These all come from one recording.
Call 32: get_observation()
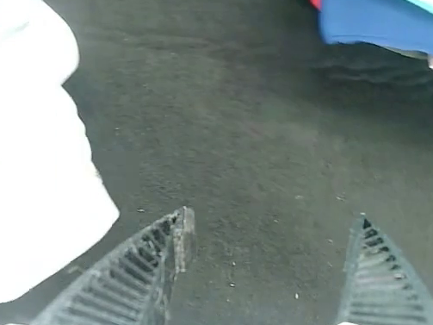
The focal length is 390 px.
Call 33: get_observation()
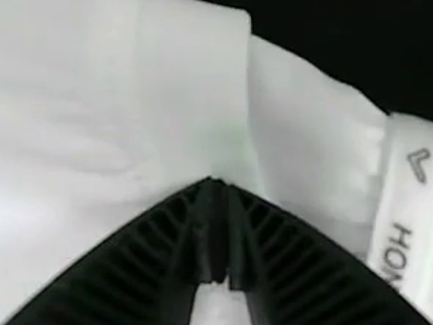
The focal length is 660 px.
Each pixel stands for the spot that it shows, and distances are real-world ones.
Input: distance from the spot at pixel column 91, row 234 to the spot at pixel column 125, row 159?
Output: 1.5 cm
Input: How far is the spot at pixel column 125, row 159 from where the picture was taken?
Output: 12.6 cm
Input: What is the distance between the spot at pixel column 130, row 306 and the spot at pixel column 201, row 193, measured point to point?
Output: 2.8 cm
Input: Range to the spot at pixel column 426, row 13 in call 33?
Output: 12.0 cm
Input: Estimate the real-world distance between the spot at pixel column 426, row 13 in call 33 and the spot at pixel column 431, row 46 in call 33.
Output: 0.6 cm
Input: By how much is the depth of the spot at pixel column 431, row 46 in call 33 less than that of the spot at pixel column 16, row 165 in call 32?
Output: 4.6 cm
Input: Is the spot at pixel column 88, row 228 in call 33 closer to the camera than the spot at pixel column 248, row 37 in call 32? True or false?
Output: true
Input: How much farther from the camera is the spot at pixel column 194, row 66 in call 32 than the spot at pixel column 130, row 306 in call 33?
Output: 13.6 cm
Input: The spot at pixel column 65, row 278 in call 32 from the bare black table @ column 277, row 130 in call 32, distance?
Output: 15.3 cm
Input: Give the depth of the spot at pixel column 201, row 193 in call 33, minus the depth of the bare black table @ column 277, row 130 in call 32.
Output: -11.9 cm
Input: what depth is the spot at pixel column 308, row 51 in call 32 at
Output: 24.1 cm
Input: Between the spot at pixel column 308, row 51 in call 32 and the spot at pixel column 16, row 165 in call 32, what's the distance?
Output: 17.5 cm
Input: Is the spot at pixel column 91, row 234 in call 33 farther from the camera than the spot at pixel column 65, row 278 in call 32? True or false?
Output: false
